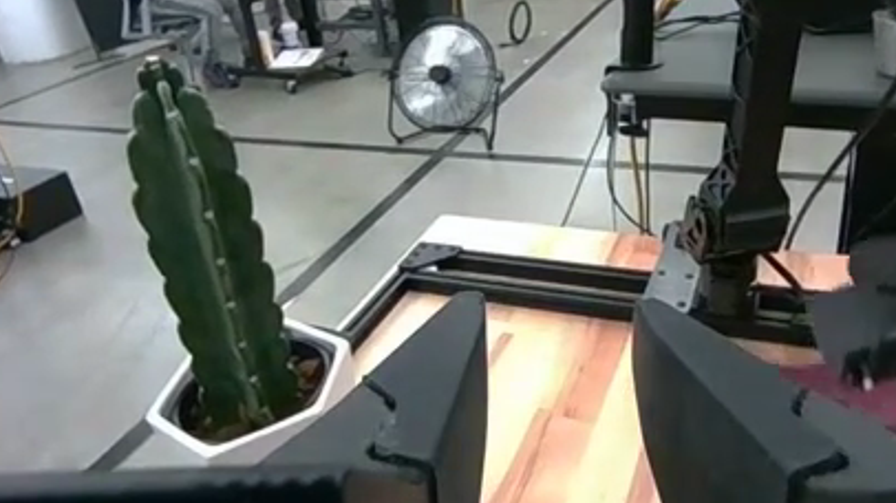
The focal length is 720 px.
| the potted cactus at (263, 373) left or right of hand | Left. |
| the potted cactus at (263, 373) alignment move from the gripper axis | 175 mm left, 221 mm down. |
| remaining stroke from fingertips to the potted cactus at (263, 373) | 320 mm. |
